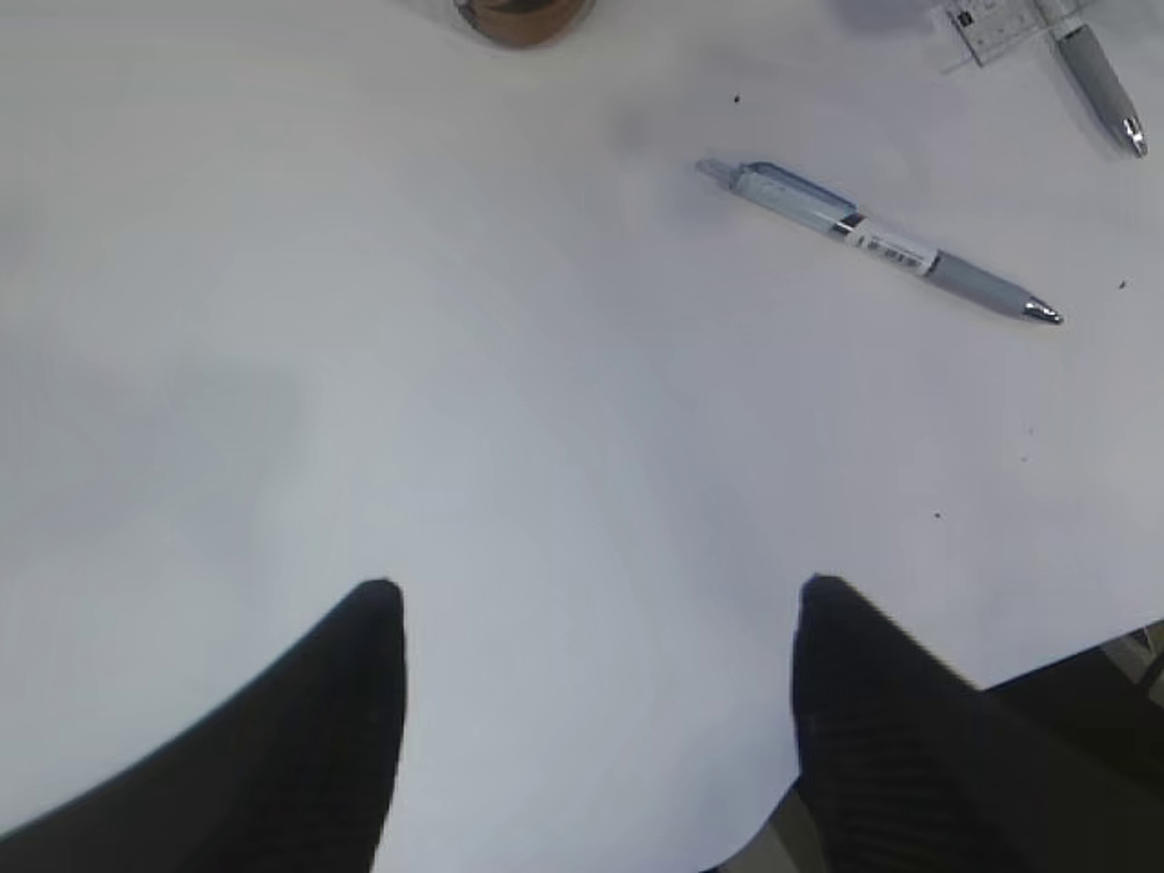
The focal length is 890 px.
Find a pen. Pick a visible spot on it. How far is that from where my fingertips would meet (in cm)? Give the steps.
Where the fingertips would meet: pixel (600, 642), depth ≈ 12.0 cm
Pen: pixel (770, 186), depth ≈ 34.6 cm
Ahead = object depth - fingertip depth = 34.6 - 12.0 = 22.6 cm
Right of the fingertips ≈ 7.0 cm
Down from the fingertips ≈ -11.7 cm
Straight-line distance = sqrt(ahead^2 + right^2 + down^2) = sqrt(22.6^2 + 7.0^2 + (-11.7)^2) = 26.4 cm
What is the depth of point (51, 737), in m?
0.35
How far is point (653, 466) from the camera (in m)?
0.35
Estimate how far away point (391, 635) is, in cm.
11.2
